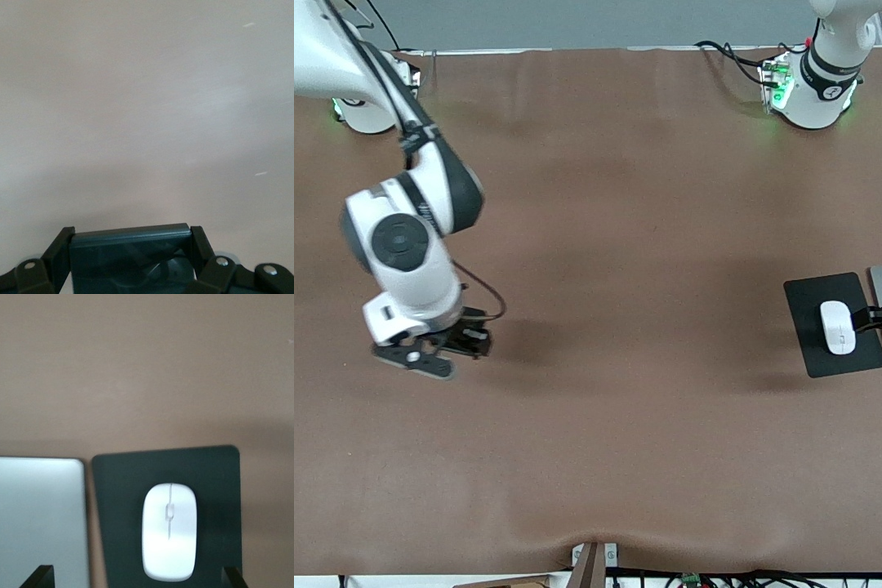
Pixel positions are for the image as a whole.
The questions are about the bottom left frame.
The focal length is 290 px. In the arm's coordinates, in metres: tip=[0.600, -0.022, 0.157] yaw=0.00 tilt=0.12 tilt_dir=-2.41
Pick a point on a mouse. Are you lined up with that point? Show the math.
Mouse: pixel (168, 531)
Spot straight below the gripper: (158, 508)
Gap right in the picture ≈ 0.010 m
Gap up in the picture ≈ -0.026 m
Picture right, in the arm's axes = (cos(yaw), sin(yaw)) = (cos(0.00), sin(0.00)) = (1.000, 0.000)
Picture up, in the arm's axes = (-sin(yaw), cos(yaw)) = (0.000, 1.000)
Move = gap right · picture right + gap up · picture up = 0.010 · (1.000, 0.000) + (-0.026) · (0.000, 1.000) = (0.010, -0.026) m
Target = tip + move = (0.600, -0.022) + (0.010, -0.026) = (0.610, -0.048) m
Length of the move = √(0.010² + (-0.026)²) = 0.028 m
Lined up (within 0.02 m)? 0.028 ≥ 0.02, so no
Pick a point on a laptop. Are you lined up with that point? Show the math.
Laptop: pixel (0, 529)
Spot straight below the gripper: (158, 508)
Gap right in the picture ≈ -0.191 m
Gap up in the picture ≈ -0.030 m
Picture right, in the arm's axes = (cos(yaw), sin(yaw)) = (cos(0.00), sin(0.00)) = (1.000, 0.000)
Picture up, in the arm's axes = (-sin(yaw), cos(yaw)) = (0.000, 1.000)
Move = gap right · picture right + gap up · picture up = -0.191 · (1.000, 0.000) + (-0.030) · (0.000, 1.000) = (-0.191, -0.030) m
Target = tip + move = (0.600, -0.022) + (-0.191, -0.030) = (0.409, -0.052) m
Length of the move = √((-0.191)² + (-0.030)²) = 0.193 m
Lined up (within 0.02 m)? 0.193 ≥ 0.02, so no
